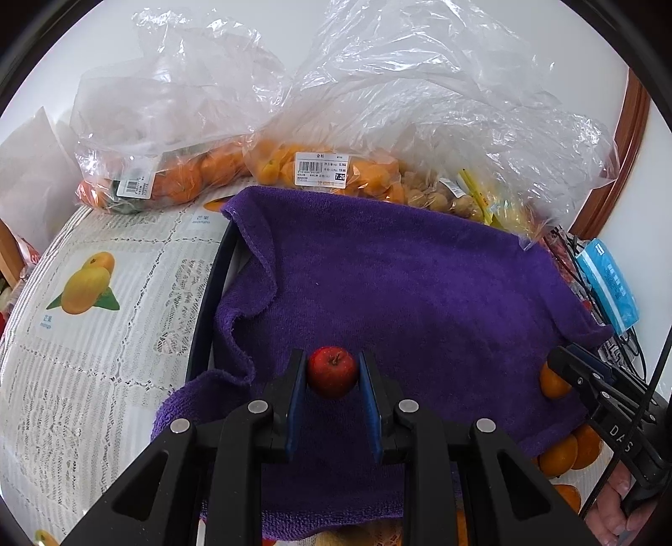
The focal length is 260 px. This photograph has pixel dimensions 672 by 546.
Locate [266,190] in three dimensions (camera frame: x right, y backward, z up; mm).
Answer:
(-50, -183, 77)

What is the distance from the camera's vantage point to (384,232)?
216 millimetres

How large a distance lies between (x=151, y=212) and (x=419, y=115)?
10.62 inches

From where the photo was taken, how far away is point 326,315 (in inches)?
6.28

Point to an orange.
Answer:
(552, 382)

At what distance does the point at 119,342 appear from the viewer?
120 mm

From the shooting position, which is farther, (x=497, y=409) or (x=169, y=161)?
(x=169, y=161)

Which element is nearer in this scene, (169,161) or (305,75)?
(305,75)

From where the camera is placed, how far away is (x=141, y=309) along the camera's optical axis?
138 millimetres

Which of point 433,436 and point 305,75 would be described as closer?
point 433,436

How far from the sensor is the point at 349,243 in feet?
0.684

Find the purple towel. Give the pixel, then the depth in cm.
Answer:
(399, 286), 18.8 cm

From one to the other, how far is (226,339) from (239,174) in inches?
8.38

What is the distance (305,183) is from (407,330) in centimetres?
17.9

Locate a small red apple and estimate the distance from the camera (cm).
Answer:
(332, 370), 10.7 cm

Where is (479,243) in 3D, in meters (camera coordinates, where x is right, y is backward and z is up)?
(0.152, -0.231, 0.049)

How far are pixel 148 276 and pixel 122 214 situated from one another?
0.112 meters

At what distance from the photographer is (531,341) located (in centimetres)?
17.7

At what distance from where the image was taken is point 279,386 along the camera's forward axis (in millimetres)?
90

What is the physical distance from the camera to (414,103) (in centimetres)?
17.2
